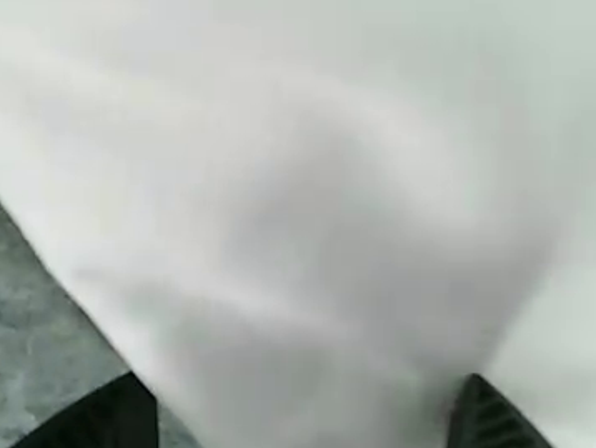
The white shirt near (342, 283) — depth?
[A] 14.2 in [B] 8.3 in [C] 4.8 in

[C] 4.8 in

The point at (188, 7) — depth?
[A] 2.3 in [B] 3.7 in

[B] 3.7 in

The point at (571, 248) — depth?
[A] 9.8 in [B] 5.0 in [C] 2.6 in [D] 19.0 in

[B] 5.0 in

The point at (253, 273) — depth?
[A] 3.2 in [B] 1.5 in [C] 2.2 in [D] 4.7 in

[D] 4.7 in

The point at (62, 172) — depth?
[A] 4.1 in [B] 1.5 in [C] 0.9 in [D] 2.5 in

[A] 4.1 in

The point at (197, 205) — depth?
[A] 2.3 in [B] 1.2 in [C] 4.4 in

[C] 4.4 in

